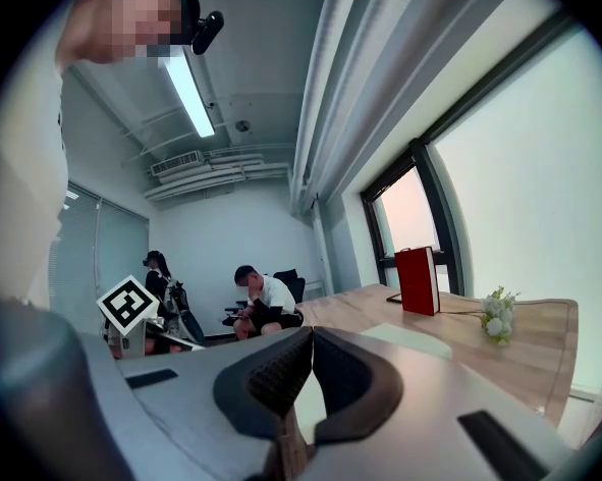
If I'm looking through this camera, how far away is the folder located at (x=406, y=338)? (in m) No need to be exact. Number only.
0.3

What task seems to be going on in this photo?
A gripper seems to be getting ready to handle items on a wooden table, though it isn't clear exactly what it will do.

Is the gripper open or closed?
The gripper's jaws look closed or nearly closed, with their tips close together.

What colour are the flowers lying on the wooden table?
White with green leaves

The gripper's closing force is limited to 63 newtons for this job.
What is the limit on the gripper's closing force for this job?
The closing force is limited to 63 newtons.

